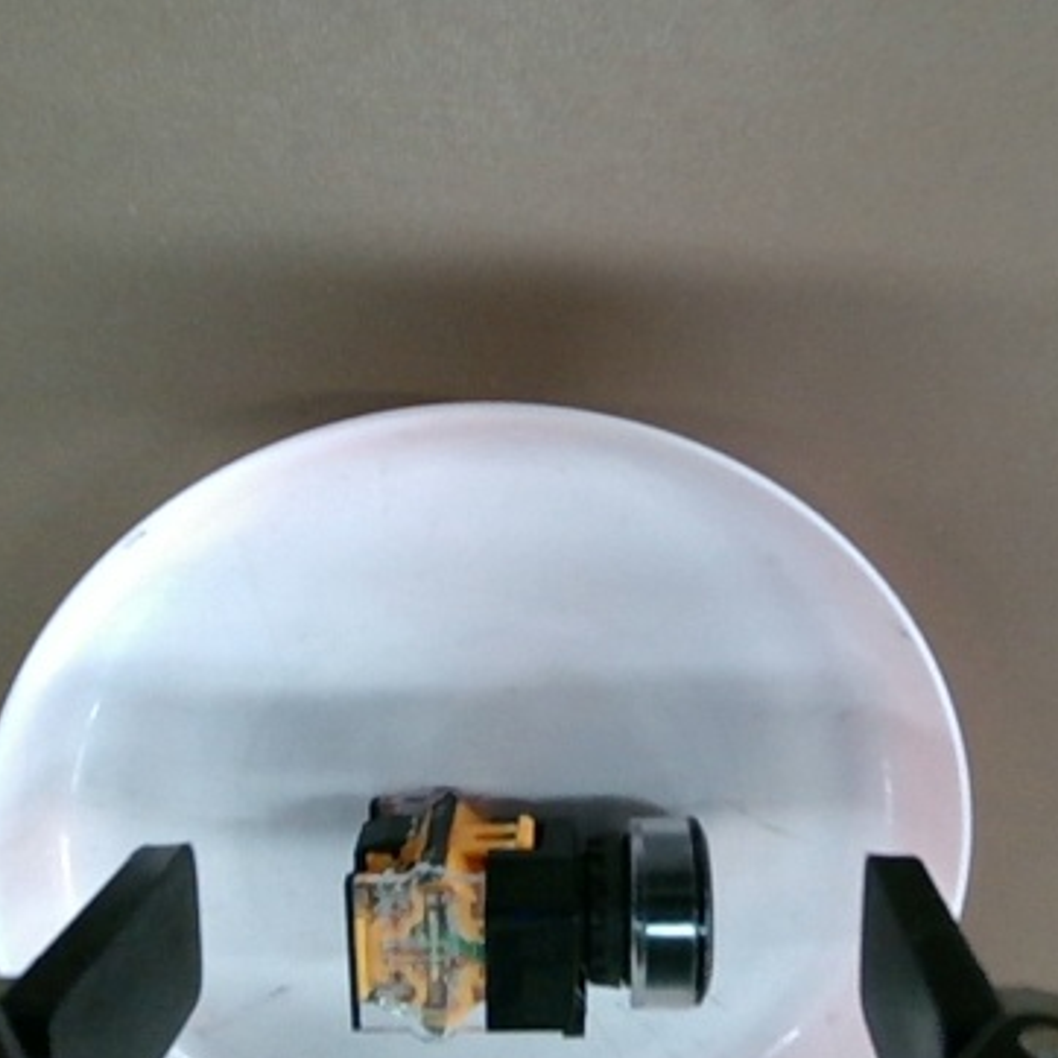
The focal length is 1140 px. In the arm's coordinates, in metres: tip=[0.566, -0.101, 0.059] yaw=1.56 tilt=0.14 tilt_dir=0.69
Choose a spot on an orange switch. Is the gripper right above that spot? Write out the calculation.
Orange switch: pixel (524, 913)
Going straight down, the gripper lands at: (528, 707)
Gap right in the picture ≈ -0.002 m
Gap up in the picture ≈ -0.028 m
Picture right, in the arm's axes = (cos(yaw), sin(yaw)) = (cos(1.56), sin(1.56)) = (0.011, 1.000)
Picture up, in the arm's axes = (-sin(yaw), cos(yaw)) = (-1.000, 0.011)
Move = gap right × picture right + gap up × picture up = -0.002 × (0.011, 1.000) + (-0.028) × (-1.000, 0.011) = (0.028, -0.002) m
Goal = tip + move = (0.566, -0.101) + (0.028, -0.002) = (0.594, -0.103) m
Distance to move = √(0.028² + (-0.002)²) = 0.028 m
Lined up (within 0.02 m)? 0.028 ≥ 0.02, so no
